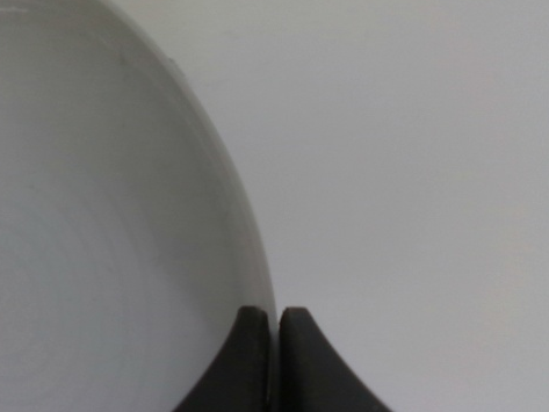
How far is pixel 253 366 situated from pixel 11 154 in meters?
0.098

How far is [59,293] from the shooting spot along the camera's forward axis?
14.5cm

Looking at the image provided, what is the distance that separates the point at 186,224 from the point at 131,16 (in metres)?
0.108

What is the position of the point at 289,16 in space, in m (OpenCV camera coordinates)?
(0.005, -0.069, 0.193)

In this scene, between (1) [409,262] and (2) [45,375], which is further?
(1) [409,262]

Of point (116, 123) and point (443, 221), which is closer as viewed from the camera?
point (116, 123)

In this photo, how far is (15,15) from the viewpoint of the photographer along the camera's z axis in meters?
0.143

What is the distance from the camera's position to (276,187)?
0.655 ft

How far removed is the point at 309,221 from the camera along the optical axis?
19.7cm

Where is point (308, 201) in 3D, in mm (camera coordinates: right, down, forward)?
(13, -2, 197)

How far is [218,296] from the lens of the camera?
14.7 cm

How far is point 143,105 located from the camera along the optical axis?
0.142 meters

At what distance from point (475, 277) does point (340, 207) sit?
0.052 meters

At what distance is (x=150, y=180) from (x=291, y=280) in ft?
0.259

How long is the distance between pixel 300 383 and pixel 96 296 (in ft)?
0.259

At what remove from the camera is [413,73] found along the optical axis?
187mm

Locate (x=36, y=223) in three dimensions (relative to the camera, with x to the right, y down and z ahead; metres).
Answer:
(-0.067, 0.005, 0.144)

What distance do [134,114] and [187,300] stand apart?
54mm

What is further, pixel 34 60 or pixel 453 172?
pixel 453 172

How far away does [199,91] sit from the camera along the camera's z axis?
20.4 cm

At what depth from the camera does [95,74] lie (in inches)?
5.53
